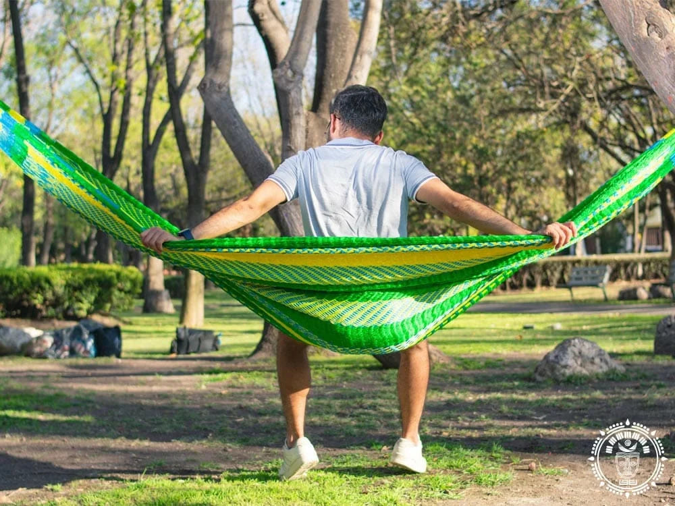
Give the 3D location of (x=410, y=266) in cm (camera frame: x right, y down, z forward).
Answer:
(32, 6, 377)

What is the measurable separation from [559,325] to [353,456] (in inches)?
386

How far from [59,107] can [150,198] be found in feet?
46.5

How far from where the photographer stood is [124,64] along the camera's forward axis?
25344mm

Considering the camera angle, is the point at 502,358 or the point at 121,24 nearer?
the point at 502,358

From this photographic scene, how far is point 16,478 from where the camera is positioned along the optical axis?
4.62 meters

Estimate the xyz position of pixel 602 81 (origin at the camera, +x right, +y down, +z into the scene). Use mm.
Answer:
(5746, -3711, 18859)

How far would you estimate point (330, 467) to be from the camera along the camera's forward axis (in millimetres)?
4578

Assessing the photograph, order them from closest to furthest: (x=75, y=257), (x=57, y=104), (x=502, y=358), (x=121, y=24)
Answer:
(x=502, y=358) < (x=121, y=24) < (x=57, y=104) < (x=75, y=257)

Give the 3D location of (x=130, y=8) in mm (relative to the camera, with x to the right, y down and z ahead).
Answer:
(-3199, -3783, 13445)

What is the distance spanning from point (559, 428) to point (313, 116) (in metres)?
4.94

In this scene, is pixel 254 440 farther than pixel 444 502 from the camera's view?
Yes

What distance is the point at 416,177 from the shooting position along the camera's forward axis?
388 cm

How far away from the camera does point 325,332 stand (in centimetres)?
385

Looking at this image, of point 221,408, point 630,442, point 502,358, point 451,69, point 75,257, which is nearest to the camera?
point 630,442

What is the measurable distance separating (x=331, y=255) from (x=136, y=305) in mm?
23090

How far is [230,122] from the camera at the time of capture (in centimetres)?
871

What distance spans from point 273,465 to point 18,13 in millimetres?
14808

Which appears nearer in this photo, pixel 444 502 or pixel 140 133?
pixel 444 502

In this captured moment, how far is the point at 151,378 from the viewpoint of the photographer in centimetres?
907

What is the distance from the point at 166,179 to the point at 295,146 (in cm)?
3396

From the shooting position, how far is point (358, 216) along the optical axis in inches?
156

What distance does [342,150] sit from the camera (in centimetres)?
398
